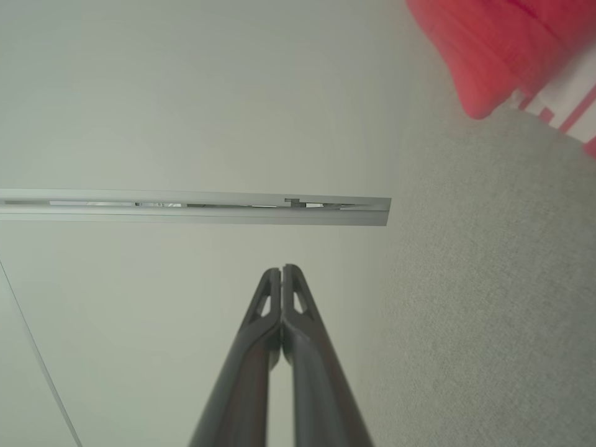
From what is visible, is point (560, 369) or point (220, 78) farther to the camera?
point (220, 78)

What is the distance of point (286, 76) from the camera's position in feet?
1.674

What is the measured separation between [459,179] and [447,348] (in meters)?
0.141

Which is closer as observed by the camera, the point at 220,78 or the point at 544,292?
the point at 544,292

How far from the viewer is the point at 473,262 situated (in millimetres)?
234

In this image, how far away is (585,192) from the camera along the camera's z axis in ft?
0.486

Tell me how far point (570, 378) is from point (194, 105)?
1.823 ft

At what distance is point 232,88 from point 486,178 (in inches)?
16.77

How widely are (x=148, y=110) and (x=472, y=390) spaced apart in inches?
22.67

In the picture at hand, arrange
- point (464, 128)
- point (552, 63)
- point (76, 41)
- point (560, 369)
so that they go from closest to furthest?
point (552, 63)
point (560, 369)
point (464, 128)
point (76, 41)

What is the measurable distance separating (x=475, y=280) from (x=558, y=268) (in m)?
0.072

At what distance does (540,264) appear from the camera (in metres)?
0.173

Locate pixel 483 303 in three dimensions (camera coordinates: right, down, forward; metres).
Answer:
(0.128, 0.055, 0.219)

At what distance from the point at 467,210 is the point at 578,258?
9.4 centimetres

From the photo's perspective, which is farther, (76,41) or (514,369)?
(76,41)

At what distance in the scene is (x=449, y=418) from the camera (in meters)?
0.253

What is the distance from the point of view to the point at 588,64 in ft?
0.388

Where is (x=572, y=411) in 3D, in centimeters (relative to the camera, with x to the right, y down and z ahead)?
(13.2, 9.1, 14.9)

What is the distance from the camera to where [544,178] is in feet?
0.568

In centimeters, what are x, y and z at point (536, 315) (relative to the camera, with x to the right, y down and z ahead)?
(13.1, 5.0, 17.4)

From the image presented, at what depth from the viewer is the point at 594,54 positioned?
11.6 cm

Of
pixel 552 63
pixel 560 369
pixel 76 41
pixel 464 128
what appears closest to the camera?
pixel 552 63

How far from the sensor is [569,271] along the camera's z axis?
0.509 ft
